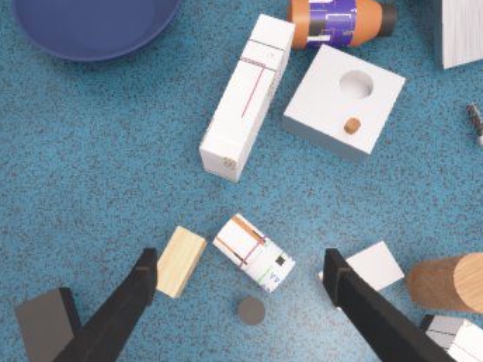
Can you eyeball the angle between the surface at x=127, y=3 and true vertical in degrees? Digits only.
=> 90
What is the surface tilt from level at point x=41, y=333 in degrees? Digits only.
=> 0
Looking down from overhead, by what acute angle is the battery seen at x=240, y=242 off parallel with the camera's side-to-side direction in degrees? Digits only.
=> 41
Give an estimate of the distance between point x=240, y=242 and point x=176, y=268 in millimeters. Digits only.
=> 56
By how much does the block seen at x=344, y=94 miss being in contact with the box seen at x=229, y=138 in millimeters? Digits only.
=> 17
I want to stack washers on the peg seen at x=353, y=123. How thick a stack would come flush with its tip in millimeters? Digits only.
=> 9
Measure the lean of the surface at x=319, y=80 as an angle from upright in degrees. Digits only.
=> 90
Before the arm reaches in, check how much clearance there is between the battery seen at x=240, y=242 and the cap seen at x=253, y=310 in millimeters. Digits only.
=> 9
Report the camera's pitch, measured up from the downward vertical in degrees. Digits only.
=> 17
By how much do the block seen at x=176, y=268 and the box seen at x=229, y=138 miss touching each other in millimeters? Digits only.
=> 59
